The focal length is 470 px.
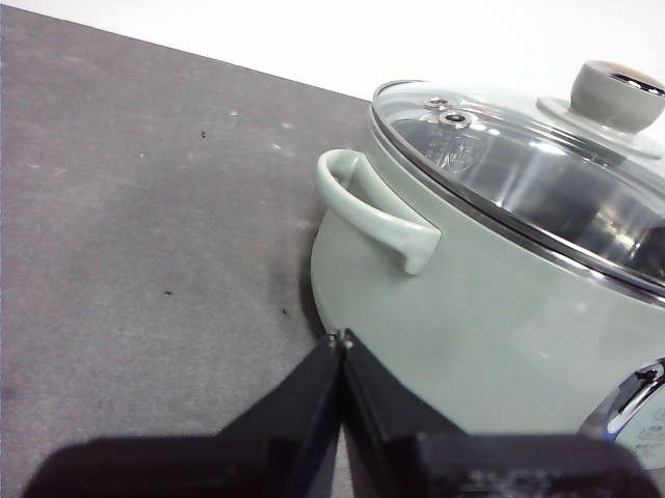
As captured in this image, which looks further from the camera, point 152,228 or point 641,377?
point 152,228

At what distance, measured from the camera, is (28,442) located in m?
0.20

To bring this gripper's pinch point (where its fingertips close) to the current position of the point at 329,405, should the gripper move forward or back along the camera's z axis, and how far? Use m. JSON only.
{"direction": "back", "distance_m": 0.028}

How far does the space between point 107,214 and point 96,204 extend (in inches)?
0.51

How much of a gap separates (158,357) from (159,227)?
120 mm

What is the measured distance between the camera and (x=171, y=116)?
49.8 cm

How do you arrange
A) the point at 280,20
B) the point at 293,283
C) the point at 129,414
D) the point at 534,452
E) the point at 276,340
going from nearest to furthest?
the point at 534,452
the point at 129,414
the point at 276,340
the point at 293,283
the point at 280,20

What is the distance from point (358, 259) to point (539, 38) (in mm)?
712

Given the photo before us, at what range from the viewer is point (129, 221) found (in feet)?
1.11

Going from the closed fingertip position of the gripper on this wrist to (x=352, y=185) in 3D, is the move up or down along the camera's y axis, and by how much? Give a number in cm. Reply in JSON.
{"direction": "up", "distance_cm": 6.1}

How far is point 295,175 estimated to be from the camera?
475 millimetres

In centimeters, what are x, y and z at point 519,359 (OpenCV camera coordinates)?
(7.5, 4.6, 19.8)

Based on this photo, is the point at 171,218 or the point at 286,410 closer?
the point at 286,410

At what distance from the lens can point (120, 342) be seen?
254mm

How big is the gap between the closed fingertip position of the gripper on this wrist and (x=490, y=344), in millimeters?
96

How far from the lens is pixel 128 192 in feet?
1.20

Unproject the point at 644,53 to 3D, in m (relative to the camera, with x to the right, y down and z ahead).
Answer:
(0.530, -0.343, 0.822)

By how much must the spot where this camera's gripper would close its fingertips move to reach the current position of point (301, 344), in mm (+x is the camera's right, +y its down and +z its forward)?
(-24, 32, 158)

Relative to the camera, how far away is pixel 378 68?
0.77 m

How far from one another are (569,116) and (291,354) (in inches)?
8.30

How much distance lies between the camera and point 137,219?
342 mm

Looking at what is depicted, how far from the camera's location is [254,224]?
38.2cm

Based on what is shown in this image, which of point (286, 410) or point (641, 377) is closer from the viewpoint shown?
point (286, 410)

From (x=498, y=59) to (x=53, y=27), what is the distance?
2.169ft

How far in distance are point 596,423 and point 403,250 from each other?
105mm

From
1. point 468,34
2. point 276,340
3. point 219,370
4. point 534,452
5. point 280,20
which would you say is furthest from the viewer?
point 468,34

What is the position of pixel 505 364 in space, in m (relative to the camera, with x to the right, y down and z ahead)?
(0.070, 0.049, 0.202)
